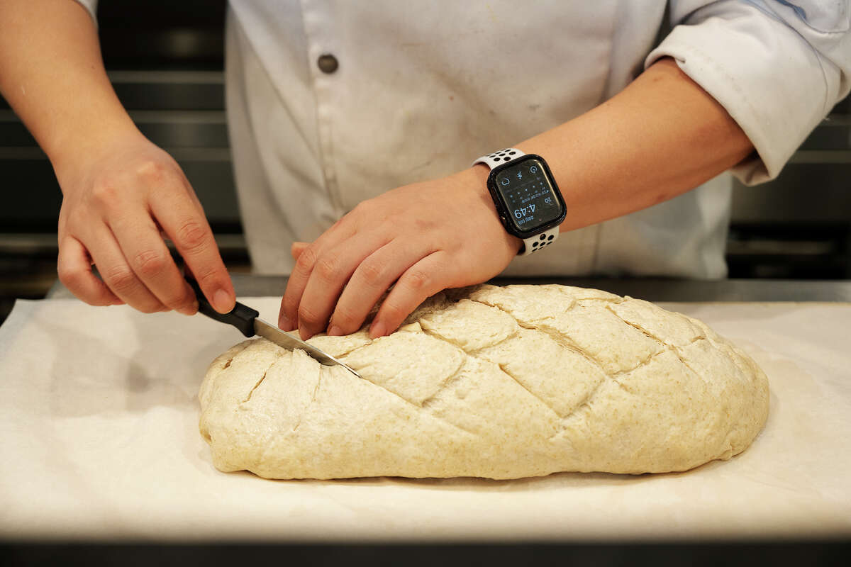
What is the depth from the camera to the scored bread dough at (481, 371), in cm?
81.8
